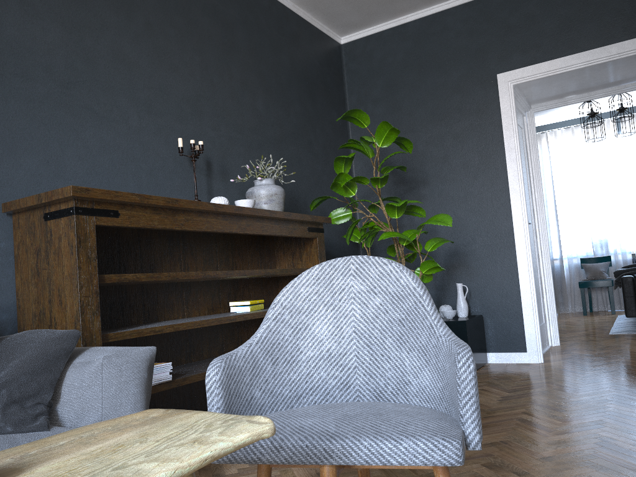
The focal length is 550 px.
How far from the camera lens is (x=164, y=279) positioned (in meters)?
2.44

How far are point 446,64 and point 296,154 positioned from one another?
5.04 feet

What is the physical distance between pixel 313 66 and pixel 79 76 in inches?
94.5

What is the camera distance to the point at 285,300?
60.9 inches

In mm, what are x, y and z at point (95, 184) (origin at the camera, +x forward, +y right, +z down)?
(2650, -1068, -301)

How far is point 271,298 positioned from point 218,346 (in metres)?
0.60

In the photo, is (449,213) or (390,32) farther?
(390,32)

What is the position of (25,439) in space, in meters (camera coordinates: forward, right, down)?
(1.39, -0.74, 0.49)

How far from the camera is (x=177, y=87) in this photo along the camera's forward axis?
3202 millimetres

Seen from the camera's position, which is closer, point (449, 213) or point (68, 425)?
point (68, 425)

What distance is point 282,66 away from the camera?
4219mm

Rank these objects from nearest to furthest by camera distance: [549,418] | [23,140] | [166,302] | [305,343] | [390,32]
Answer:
[305,343], [23,140], [549,418], [166,302], [390,32]

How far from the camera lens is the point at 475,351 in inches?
161

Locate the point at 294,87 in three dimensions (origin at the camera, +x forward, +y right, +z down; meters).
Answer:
(4.33, -0.19, -1.25)

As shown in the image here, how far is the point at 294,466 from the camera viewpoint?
137 cm

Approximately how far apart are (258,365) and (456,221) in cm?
339

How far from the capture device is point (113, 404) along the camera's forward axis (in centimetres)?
157

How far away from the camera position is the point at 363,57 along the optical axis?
5025 millimetres

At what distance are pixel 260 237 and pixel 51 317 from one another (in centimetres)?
171

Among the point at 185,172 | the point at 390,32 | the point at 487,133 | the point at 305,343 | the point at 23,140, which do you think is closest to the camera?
the point at 305,343

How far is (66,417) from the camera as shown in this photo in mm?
1552

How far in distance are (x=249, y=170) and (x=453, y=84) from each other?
216 cm
